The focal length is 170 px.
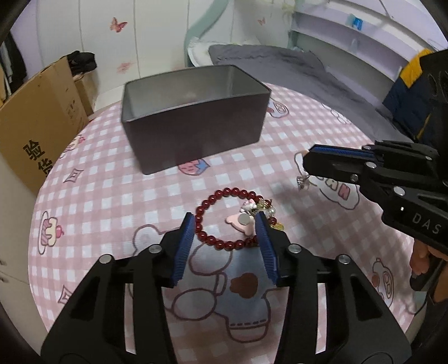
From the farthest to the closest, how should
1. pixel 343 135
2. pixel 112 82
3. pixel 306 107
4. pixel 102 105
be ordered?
1. pixel 112 82
2. pixel 102 105
3. pixel 306 107
4. pixel 343 135

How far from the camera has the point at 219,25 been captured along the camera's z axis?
1013 millimetres

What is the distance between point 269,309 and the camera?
0.314 feet

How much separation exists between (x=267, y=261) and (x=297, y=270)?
23 mm

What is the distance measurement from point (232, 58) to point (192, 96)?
99.6 centimetres

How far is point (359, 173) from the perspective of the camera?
7.9cm

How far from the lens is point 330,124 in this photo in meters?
0.253

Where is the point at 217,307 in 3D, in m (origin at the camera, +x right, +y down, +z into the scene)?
(-0.006, 0.096, 0.096)

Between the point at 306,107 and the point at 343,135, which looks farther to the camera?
the point at 306,107

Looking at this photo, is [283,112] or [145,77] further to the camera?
[283,112]

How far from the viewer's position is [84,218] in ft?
0.409

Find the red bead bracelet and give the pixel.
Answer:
[224, 219]

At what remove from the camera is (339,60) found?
1.064 metres

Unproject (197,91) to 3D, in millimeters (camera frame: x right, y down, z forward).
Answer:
(-38, -110, 215)

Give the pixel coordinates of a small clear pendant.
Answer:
[303,183]

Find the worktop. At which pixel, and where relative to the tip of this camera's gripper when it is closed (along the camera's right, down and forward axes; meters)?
(112, 202), offset (-0.109, -0.006, 0.010)

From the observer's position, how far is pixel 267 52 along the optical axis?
41.04 inches

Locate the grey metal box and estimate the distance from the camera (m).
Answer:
[196,123], 0.145 m

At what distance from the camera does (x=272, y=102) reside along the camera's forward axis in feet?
0.888

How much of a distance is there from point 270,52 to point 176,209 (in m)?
1.358

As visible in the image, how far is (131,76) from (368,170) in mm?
1419
